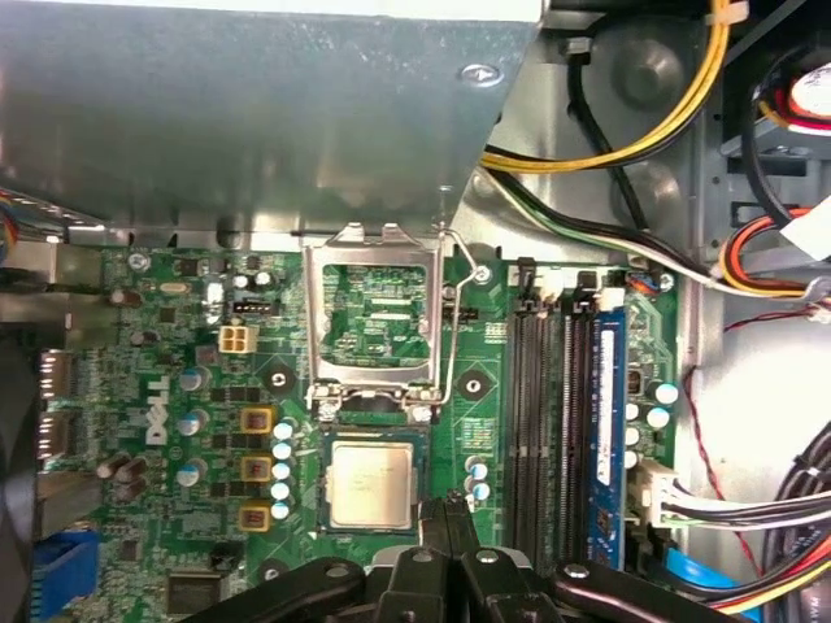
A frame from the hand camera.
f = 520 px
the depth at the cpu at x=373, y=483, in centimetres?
Maybe 19.4 centimetres.
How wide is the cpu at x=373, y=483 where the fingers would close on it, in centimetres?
That'd be about 3.4 centimetres.
